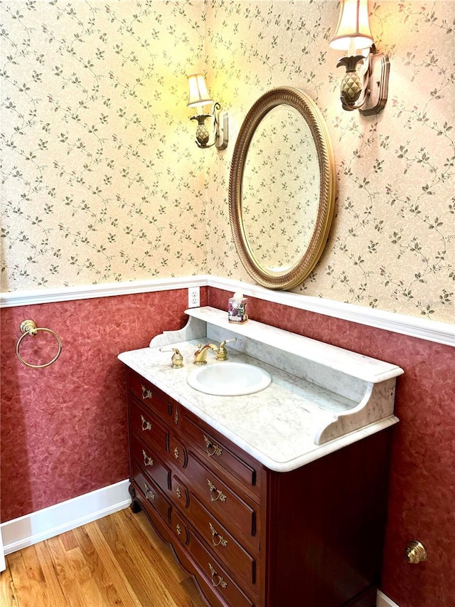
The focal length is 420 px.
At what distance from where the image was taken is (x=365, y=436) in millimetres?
1321

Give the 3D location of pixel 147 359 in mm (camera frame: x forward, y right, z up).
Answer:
(1961, -376, -264)

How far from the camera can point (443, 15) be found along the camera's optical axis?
1.17 meters

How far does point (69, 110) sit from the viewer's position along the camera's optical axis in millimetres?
1832

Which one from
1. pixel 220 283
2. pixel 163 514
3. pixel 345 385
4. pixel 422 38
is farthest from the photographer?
pixel 220 283

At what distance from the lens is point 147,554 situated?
1921 mm

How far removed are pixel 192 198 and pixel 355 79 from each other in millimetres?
1125

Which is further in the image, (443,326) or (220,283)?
(220,283)

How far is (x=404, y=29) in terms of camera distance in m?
1.27

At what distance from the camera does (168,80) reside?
81.4 inches

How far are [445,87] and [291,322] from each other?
1000 millimetres

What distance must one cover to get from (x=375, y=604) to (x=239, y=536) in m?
0.70

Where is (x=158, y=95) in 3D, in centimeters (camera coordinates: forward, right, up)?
(205, -34, 102)

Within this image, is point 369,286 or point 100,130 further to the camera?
point 100,130

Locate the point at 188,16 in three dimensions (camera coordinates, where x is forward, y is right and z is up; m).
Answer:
(2.09, -0.19, 1.43)

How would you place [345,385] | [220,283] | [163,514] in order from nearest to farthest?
[345,385] → [163,514] → [220,283]

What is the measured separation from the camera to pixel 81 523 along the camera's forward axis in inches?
83.0

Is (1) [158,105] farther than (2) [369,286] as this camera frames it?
Yes

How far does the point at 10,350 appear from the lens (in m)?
1.83

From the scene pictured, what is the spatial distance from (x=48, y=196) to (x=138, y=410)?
1060mm

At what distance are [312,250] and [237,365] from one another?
61 cm

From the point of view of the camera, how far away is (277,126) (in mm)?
1774

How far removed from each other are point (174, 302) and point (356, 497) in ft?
4.29
